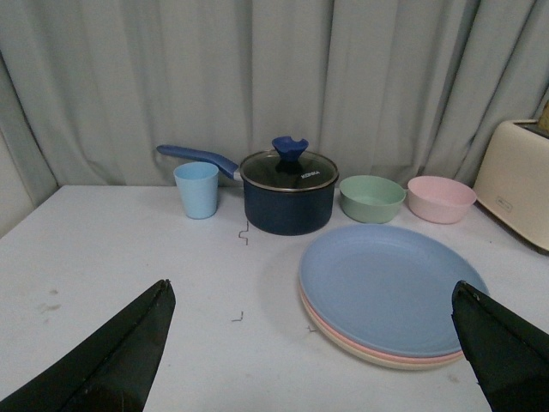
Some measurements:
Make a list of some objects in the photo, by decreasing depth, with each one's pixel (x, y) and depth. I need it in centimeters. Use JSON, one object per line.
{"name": "pink bowl", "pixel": [434, 199], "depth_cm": 67.6}
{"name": "green bowl", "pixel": [364, 198], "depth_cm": 67.3}
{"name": "gray curtain", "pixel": [397, 90], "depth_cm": 60.6}
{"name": "cream toaster", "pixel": [512, 181], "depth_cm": 58.5}
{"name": "light blue cup", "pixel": [196, 182], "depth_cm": 56.1}
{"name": "dark blue saucepan", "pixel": [289, 189], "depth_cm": 51.9}
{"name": "blue plate", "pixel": [388, 289], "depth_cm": 44.8}

